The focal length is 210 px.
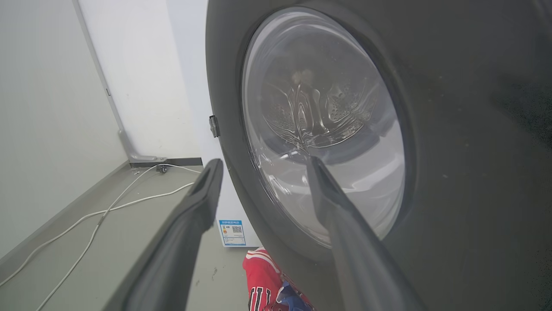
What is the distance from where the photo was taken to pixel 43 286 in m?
0.620

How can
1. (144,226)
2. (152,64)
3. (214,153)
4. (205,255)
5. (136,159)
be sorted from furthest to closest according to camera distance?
(136,159), (152,64), (144,226), (205,255), (214,153)

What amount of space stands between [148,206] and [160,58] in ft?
2.256

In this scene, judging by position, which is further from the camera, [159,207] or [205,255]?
[159,207]

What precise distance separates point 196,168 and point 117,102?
1.746 feet

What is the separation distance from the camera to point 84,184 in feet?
3.087

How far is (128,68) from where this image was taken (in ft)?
3.335

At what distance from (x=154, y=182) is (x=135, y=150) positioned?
0.267 m

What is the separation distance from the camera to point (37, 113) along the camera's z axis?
74.3cm

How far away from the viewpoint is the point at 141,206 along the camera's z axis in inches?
37.49

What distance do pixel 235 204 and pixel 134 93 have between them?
35.08 inches

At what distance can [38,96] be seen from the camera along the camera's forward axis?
2.445 feet

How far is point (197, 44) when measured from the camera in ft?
1.362

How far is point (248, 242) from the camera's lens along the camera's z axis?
26.03 inches

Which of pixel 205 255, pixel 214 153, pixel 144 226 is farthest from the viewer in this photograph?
pixel 144 226

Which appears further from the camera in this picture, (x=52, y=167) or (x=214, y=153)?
(x=52, y=167)

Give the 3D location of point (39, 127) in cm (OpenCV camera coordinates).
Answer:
(-87.4, -8.1, 75.2)

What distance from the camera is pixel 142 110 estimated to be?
1112 mm

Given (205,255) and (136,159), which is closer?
(205,255)

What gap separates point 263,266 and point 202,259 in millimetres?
321

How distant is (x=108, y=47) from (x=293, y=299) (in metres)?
1.265

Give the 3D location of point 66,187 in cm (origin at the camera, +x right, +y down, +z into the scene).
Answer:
(-87.1, 16.2, 86.0)

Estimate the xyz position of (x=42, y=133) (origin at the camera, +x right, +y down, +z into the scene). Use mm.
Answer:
(-874, -59, 762)
